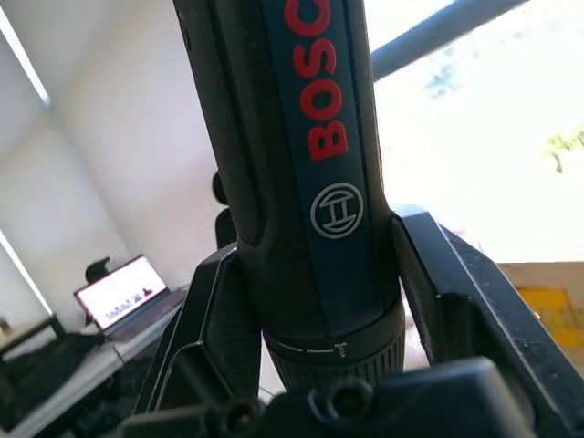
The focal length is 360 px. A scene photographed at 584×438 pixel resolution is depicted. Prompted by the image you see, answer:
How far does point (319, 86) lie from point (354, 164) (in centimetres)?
1.6

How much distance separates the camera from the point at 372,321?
8.1 cm

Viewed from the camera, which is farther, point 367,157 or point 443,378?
point 367,157

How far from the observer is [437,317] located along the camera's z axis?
6.1 centimetres

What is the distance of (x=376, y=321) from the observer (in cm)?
8.2

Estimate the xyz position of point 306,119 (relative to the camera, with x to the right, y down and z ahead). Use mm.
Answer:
(2, -17, 61)

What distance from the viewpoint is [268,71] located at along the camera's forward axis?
5.8 centimetres

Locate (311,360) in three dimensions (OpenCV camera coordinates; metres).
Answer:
(0.005, 0.034, 0.083)

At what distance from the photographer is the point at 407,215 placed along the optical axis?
0.259 ft

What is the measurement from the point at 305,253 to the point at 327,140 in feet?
0.073

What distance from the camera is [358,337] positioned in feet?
0.266

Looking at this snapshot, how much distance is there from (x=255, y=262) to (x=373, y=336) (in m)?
0.033

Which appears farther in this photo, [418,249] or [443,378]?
[418,249]

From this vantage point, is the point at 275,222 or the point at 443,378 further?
the point at 275,222

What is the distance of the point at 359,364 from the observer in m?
0.083

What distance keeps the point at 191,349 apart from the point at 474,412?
0.144 feet

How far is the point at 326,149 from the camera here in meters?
0.064

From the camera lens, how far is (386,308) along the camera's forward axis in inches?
3.25

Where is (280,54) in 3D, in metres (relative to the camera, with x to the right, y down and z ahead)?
(-0.002, -0.026, 0.057)

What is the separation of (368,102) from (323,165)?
14mm
